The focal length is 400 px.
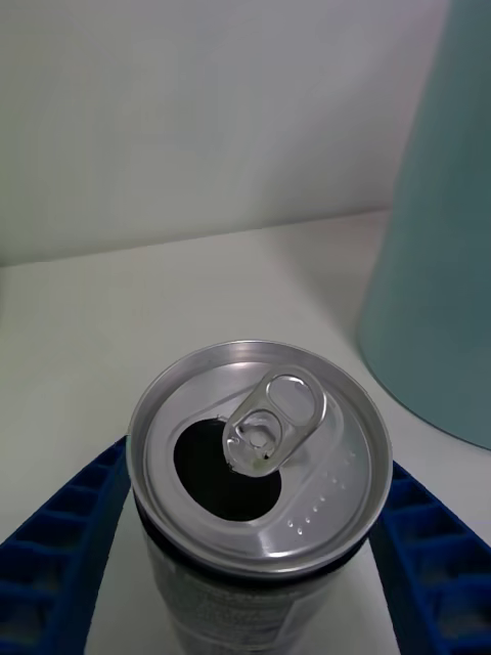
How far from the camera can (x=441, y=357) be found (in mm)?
191

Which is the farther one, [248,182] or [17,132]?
[248,182]

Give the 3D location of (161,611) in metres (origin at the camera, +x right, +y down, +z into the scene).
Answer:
(-0.030, 0.102, 0.144)

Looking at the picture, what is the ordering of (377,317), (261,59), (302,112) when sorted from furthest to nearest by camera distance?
(302,112)
(261,59)
(377,317)

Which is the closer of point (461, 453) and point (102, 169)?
point (461, 453)

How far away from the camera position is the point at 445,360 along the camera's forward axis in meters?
0.19

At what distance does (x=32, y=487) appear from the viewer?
0.573 ft

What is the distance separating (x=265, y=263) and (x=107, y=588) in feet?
0.78

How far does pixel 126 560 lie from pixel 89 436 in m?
0.06

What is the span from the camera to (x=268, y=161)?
1.071 ft

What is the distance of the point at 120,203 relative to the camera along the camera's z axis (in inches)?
11.96

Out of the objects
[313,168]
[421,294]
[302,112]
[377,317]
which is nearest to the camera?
[421,294]

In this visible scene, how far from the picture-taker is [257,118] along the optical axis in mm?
301

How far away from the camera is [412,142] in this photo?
18.4 cm

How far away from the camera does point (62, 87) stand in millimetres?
245

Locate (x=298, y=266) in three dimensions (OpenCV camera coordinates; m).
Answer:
(0.043, -0.050, 0.322)

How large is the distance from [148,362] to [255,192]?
183mm

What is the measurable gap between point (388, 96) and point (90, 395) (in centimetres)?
32.5

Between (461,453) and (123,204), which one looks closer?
(461,453)

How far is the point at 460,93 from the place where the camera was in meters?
0.15

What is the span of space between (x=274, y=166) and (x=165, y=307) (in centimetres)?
15.5

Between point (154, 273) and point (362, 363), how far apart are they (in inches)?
6.43

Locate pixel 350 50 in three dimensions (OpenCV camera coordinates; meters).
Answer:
(0.079, -0.207, 0.295)
